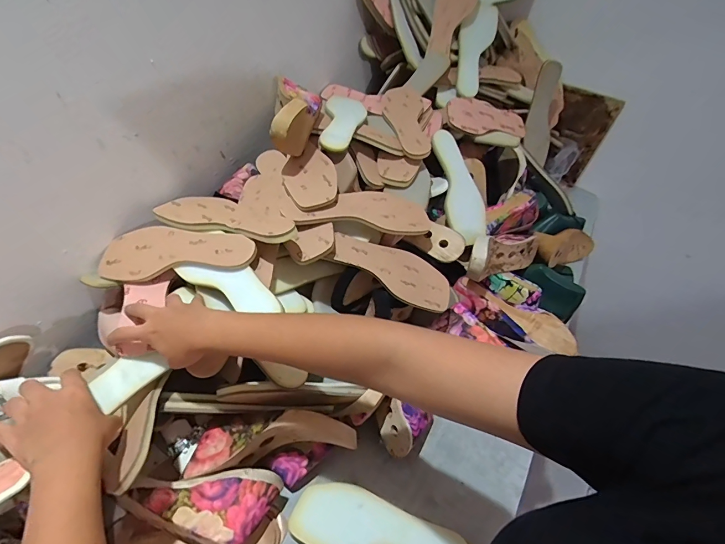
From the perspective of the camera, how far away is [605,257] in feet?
4.58

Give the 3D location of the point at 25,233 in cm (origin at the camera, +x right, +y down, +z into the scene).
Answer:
(-41.5, -4.7, 45.7)

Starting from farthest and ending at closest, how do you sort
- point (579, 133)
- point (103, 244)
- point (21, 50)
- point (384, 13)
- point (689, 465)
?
1. point (579, 133)
2. point (384, 13)
3. point (103, 244)
4. point (21, 50)
5. point (689, 465)

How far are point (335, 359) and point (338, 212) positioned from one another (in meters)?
0.28

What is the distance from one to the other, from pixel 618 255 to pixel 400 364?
139.6 centimetres

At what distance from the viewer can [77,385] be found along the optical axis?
38.3 cm

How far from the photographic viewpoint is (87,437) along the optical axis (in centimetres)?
33.5

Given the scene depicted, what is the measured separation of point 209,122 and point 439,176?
44.0 cm

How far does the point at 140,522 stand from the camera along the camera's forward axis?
0.47 m

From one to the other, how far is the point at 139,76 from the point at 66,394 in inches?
15.83

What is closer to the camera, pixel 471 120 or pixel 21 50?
pixel 21 50

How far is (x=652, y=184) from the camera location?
1.07 m

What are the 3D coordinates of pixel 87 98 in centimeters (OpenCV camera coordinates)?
(-33.6, -21.2, 45.3)

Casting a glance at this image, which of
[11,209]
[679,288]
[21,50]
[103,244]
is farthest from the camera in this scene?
[679,288]

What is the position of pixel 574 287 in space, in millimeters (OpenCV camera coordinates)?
(422, 30, 736)

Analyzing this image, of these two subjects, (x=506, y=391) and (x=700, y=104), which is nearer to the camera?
(x=506, y=391)

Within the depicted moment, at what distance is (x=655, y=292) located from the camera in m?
1.47

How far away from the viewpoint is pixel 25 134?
41.2 cm

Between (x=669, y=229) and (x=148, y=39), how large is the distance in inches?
58.90

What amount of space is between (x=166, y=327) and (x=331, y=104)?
53.6 cm

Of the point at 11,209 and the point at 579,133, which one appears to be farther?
the point at 579,133

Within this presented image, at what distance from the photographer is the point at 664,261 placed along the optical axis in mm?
1351

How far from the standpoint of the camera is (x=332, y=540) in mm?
484
